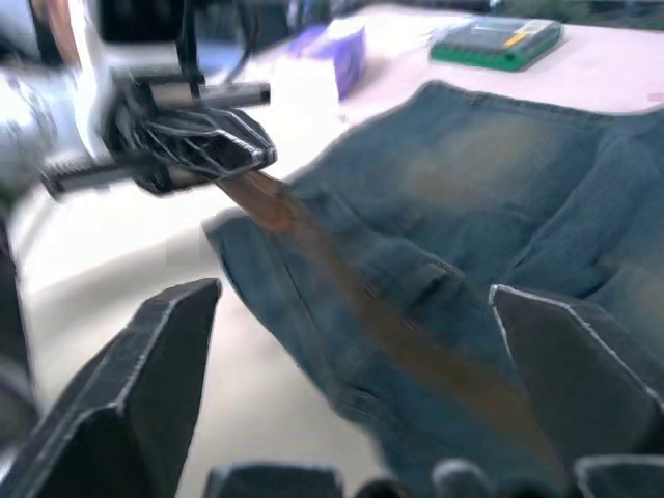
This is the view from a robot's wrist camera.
What depth does the camera see the surface at (457, 34) at? A rough figure will do. 23 inches
What distance is there between the surface at (437, 60) and the surface at (430, 245)? A rough figure will do. 15 inches
the depth at the surface at (605, 182)? A rough figure will do. 12 inches
Which of the surface at (437, 60) and the surface at (592, 385) is the camera farther from? the surface at (437, 60)
Quick one: depth of the surface at (430, 245)? A rough figure will do. 12 inches
How far from the camera would you say the surface at (508, 70) is? A rough figure will do. 20 inches
